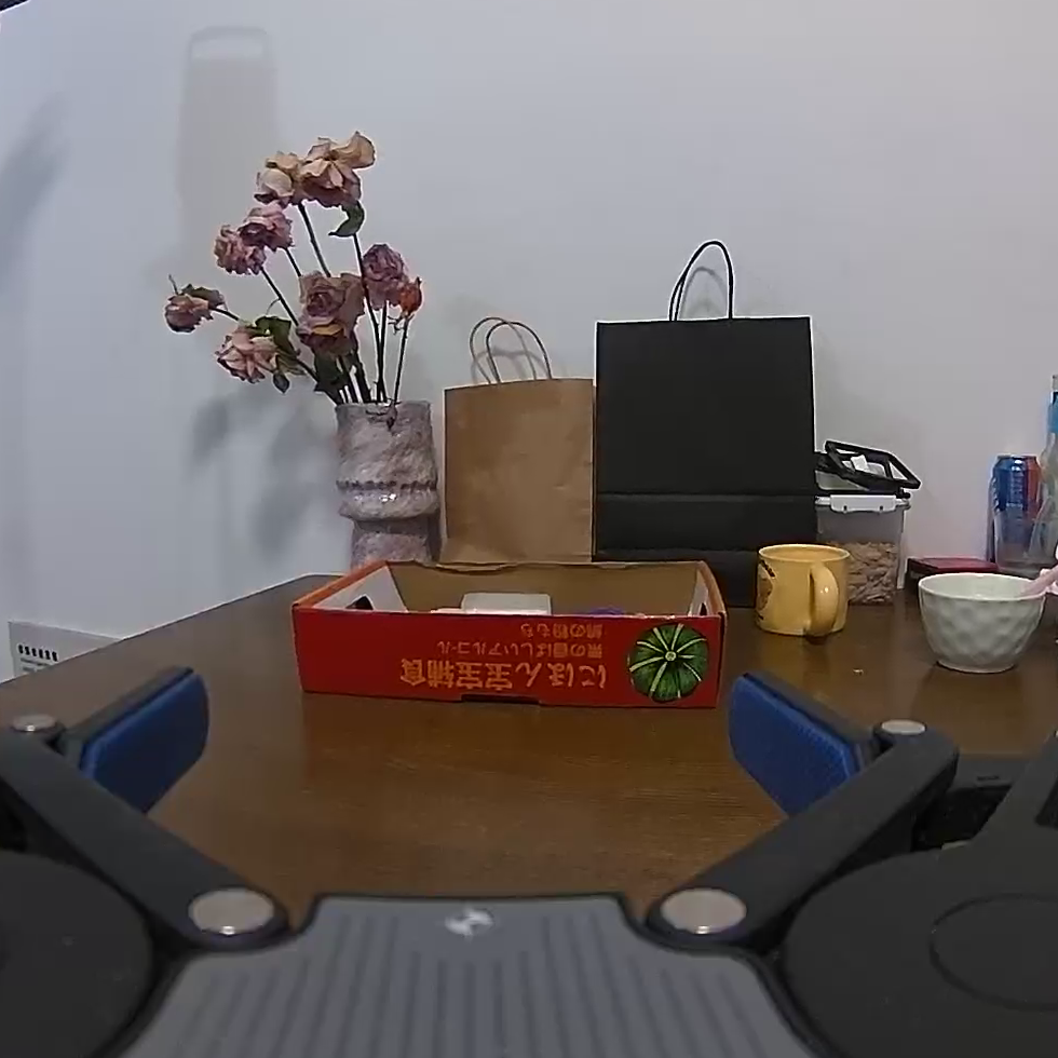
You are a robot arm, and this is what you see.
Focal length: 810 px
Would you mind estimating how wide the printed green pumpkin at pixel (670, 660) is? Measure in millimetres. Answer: 60 mm
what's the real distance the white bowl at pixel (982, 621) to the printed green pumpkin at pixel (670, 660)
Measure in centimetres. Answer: 26.8 cm
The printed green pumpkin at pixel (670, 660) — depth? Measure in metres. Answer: 0.557 m
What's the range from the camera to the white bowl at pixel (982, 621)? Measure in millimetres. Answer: 546 mm
